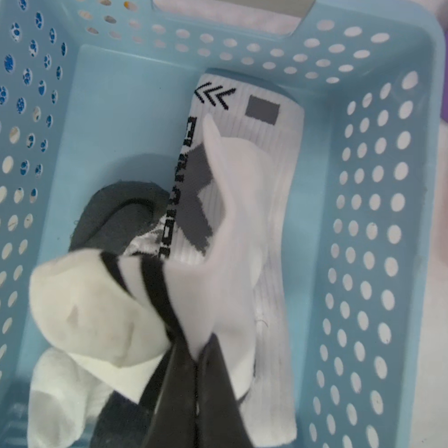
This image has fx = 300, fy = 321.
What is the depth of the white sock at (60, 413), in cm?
16.4
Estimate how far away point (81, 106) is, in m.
0.211
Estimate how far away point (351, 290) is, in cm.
17.3
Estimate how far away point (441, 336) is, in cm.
21.6
